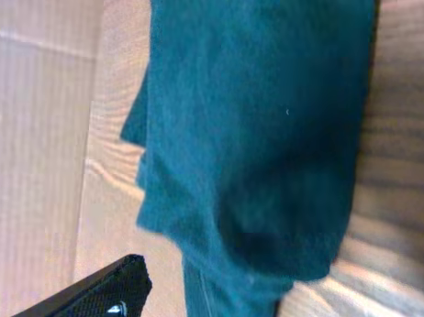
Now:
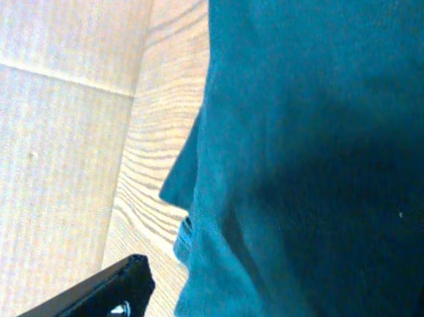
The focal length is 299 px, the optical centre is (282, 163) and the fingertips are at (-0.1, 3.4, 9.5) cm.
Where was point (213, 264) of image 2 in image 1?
[163, 177]
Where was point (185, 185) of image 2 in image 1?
[141, 124]
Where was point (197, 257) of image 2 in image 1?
[151, 178]
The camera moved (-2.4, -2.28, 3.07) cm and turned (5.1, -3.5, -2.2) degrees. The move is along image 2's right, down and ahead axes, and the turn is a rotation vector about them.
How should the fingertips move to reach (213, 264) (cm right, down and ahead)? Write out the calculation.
In image 1: (163, 177)
Lens distortion: small
Without the rotation = (163, 177) rotated by (-5.1, 3.5, 2.2) degrees = (182, 199)
Disparity in y = 199 - 264 = -65 px
Pixels from centre = 199 - 163 = 36 px
Depth = (focal length × move down - pixels from centre × move ahead) / disparity = (299 × (-2.28) - 36 × 3.07) / (-65) = (-681.72 - 110.52) / (-65) = -792.24 / (-65) = 12.2 cm
Right of the camera = (x - centre x) × depth / focal length = (213 - 282) × 12.2 / 299 = -2.8 cm
Down from the camera = (y - centre y) × depth / focal length = (264 - 163) × 12.2 / 299 = 4.1 cm
Offset = (right, down, depth) - fingertips = (-2.8, 4.1, 12.2) - (-0.1, 3.4, 9.5) = (-2.7, 0.7, 2.7) cm
Would the fingertips close on that exact spot? no
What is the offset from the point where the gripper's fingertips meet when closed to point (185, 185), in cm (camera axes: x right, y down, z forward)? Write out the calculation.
In image 1: (141, 124)
Lens distortion: small
Without the rotation = (141, 124) rotated by (-5.1, 3.5, 2.2) degrees = (165, 147)
Disparity in y = 147 - 185 = -38 px
Pixels from centre = 147 - 163 = -16 px
Depth = (focal length × move down - pixels from centre × move ahead) / disparity = (299 × (-2.28) - (-16) × 3.07) / (-38) = (-681.72 - (-49.12)) / (-38) = -632.6 / (-38) = 16.6 cm
Right of the camera = (x - centre x) × depth / focal length = (185 - 282) × 16.6 / 299 = -5.4 cm
Down from the camera = (y - centre y) × depth / focal length = (185 - 163) × 16.6 / 299 = 1.2 cm
Offset = (right, down, depth) - fingertips = (-5.4, 1.2, 16.6) - (-0.1, 3.4, 9.5) = (-5.3, -2.2, 7.1) cm
Would the fingertips close on that exact spot? no
